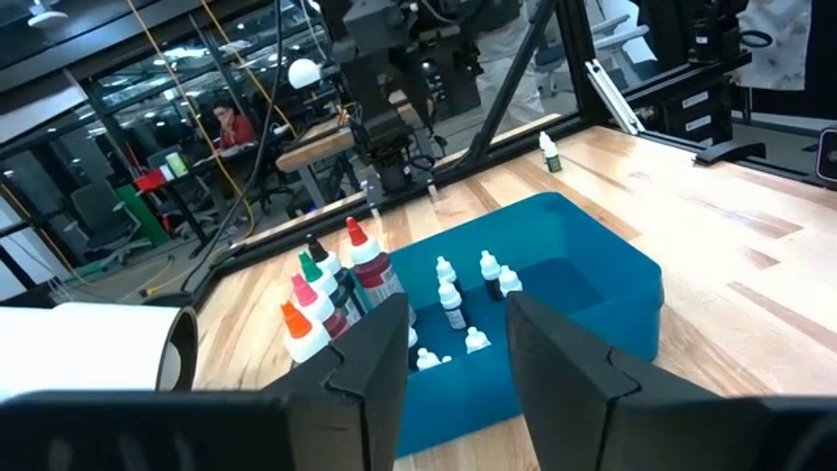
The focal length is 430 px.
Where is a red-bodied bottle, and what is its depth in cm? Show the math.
Location: (375, 275)
Edge pixels: (354, 265), (384, 252)
Size in the image = sqrt((384 - 354)^2 + (265 - 252)^2) = 33 px
Physical size ≈ 3.0 cm
Distance = focal length * physical size / size in the image = 430 * 3.0 / 33 = 39.1 cm
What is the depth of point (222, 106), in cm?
340.1
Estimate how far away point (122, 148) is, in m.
3.389
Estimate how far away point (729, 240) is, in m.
0.356
